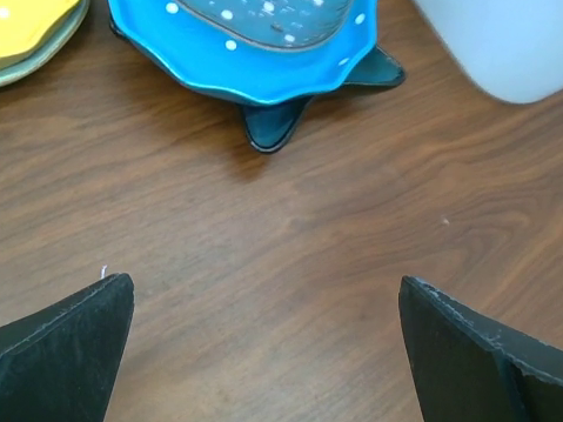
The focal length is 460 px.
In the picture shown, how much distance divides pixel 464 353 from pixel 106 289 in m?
0.09

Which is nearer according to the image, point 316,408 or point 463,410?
point 463,410

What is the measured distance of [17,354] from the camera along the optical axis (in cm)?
8.5

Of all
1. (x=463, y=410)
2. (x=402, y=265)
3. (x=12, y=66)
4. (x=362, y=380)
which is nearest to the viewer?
(x=463, y=410)

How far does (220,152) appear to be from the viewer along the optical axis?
0.34 metres

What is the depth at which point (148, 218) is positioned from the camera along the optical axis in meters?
0.31

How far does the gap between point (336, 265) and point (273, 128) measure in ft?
0.36

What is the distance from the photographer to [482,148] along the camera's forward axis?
16.11 inches

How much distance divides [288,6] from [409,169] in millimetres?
160

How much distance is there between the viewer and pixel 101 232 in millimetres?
298

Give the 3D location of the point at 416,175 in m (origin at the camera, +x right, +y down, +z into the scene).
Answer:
(0.113, -0.029, 0.380)

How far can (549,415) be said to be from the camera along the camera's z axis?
6.5cm

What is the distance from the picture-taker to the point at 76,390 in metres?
0.11

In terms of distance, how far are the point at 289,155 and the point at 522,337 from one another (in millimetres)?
272

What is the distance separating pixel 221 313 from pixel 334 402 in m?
0.10

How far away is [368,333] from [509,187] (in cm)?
19.5

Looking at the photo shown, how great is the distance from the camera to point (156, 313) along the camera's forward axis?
0.963 ft

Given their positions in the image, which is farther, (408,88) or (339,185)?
(408,88)

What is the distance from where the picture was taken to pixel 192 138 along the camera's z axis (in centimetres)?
33.4

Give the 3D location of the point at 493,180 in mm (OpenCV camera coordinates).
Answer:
(188, -27, 402)

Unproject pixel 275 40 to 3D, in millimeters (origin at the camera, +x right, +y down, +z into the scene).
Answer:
(-4, -118, 316)

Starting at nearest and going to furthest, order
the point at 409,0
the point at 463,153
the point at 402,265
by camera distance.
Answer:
1. the point at 402,265
2. the point at 463,153
3. the point at 409,0

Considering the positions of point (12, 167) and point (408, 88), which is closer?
point (12, 167)
